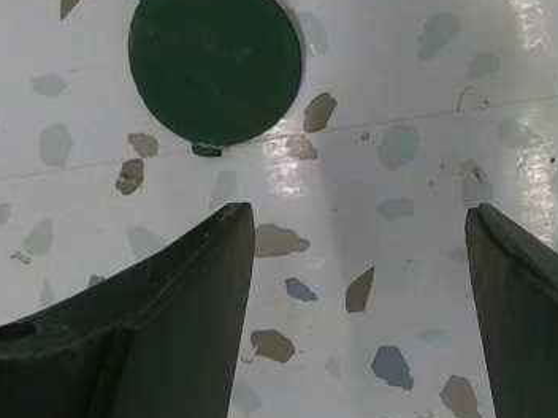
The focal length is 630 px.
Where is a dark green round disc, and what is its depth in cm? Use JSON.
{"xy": [214, 46], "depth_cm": 18.3}
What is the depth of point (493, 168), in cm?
19.1
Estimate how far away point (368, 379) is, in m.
0.216
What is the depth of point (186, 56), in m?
0.185
